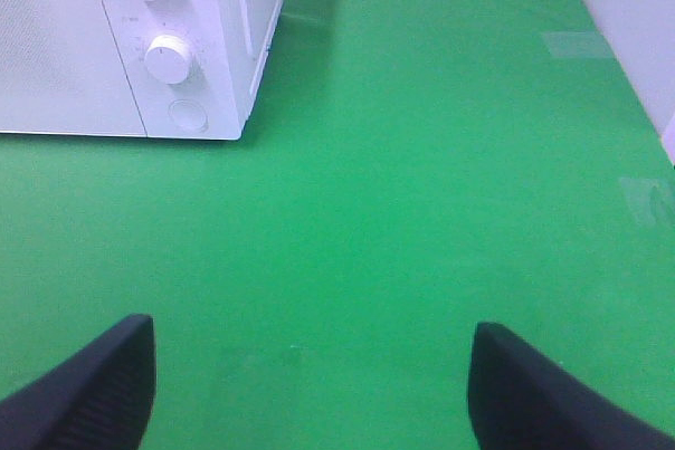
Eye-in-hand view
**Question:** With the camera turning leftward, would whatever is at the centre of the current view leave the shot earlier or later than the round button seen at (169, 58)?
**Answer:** earlier

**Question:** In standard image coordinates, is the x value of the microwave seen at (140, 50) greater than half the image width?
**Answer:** no

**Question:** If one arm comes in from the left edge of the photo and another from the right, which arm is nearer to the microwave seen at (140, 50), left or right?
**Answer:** left

